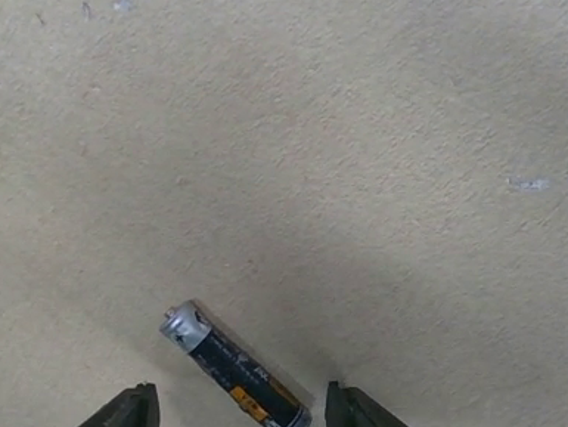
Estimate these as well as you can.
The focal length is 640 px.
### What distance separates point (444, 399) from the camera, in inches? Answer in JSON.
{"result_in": 5.8}

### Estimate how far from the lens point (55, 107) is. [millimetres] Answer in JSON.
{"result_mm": 145}

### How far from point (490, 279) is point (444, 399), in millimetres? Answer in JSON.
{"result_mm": 31}

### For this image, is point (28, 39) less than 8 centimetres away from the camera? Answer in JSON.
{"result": false}

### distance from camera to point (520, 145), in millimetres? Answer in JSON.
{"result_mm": 130}

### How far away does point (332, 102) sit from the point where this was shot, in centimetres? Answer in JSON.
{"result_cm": 13.4}

